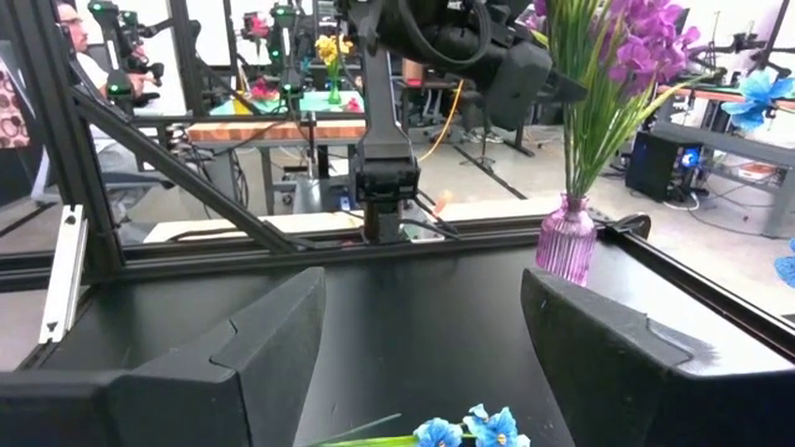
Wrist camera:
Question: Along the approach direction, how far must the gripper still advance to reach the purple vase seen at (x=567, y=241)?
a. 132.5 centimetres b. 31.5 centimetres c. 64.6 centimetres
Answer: b

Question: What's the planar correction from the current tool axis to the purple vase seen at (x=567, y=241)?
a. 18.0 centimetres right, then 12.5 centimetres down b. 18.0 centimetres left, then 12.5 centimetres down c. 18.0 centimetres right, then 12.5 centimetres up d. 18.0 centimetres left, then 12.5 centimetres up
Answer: a

